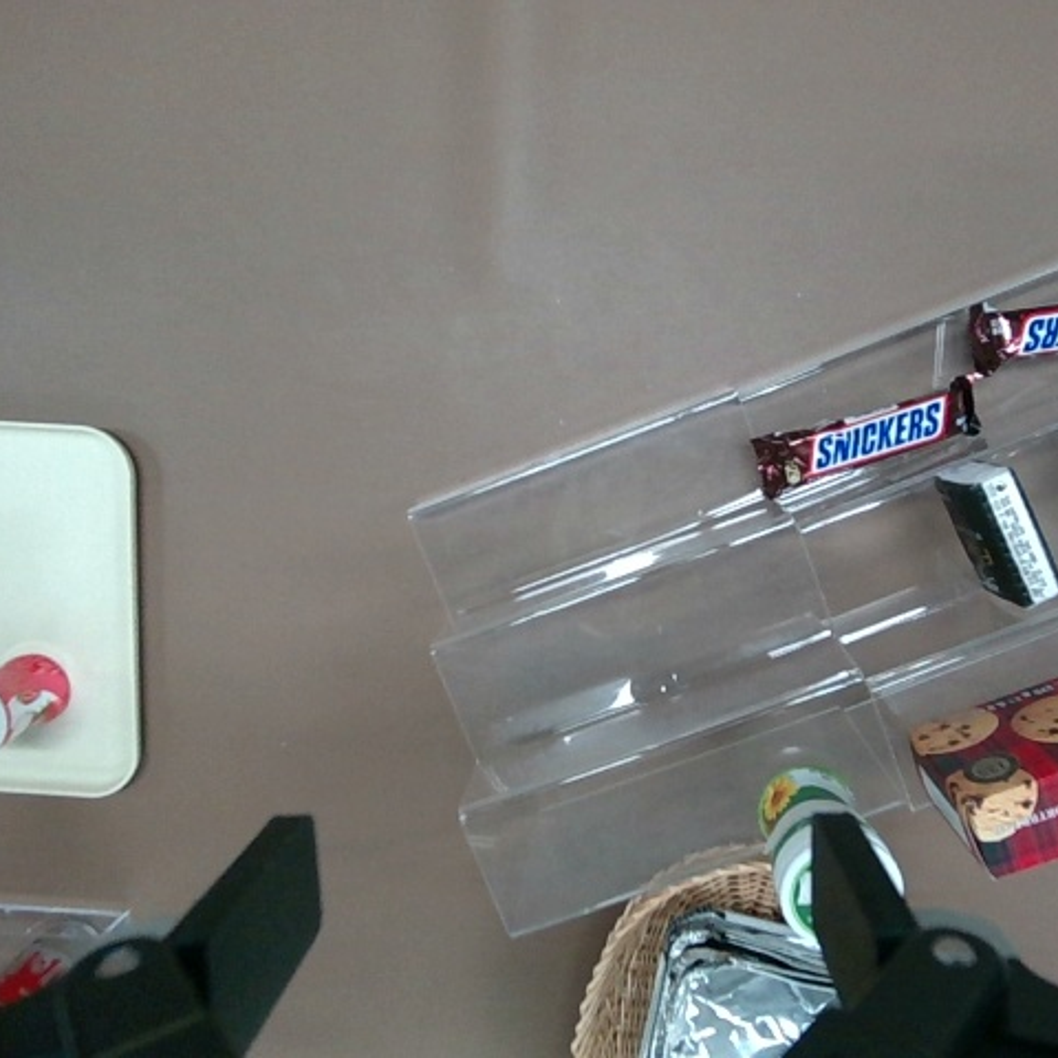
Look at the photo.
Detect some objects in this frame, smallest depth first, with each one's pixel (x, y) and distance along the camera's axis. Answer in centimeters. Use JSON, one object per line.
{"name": "white plastic bottle", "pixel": [790, 801], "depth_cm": 38.0}
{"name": "clear plastic container", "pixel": [580, 845], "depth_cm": 49.7}
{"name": "Snickers candy bar", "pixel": [799, 457], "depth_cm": 51.1}
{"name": "silver foil package", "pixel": [728, 984], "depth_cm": 53.0}
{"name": "clear plastic container", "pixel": [726, 629], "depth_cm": 54.8}
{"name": "wicker basket", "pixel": [616, 1001], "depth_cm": 57.1}
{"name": "clear plastic container", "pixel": [536, 536], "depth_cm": 57.7}

